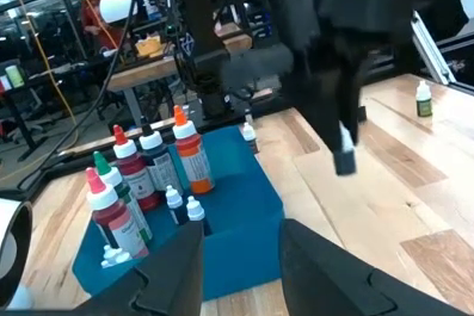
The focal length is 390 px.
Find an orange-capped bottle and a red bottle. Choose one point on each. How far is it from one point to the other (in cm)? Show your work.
Orange-capped bottle: pixel (190, 149), depth ≈ 48.1 cm
Red bottle: pixel (118, 227), depth ≈ 37.7 cm
Gap in the image plane ≈ 10.4 cm
Depth gap = 48.1 - 37.7 = 10.4 cm
Straight-line distance = sqrt(gap in the image plane^2 + depth gap^2) = sqrt(10.4^2 + 10.4^2) = 14.7 cm
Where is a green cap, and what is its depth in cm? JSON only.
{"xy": [105, 172], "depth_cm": 39.7}
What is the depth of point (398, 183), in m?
0.42
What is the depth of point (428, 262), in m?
0.31
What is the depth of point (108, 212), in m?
0.37
